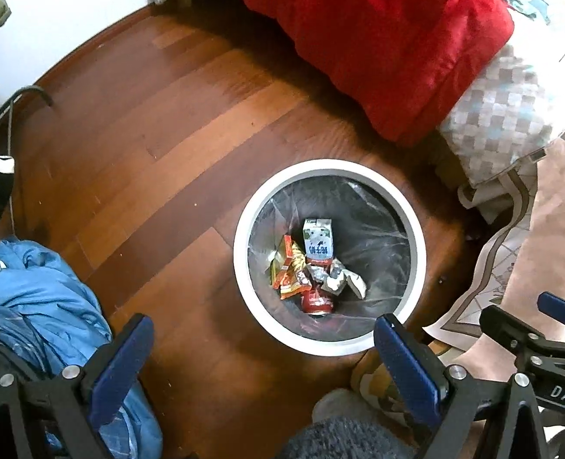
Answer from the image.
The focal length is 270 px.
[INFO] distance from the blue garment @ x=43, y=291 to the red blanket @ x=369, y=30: 80 cm.
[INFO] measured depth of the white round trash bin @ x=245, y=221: 31 cm.
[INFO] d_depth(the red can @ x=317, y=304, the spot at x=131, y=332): 39 cm.
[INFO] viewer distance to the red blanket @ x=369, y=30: 43 cm.
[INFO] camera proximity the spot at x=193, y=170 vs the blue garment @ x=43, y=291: The blue garment @ x=43, y=291.
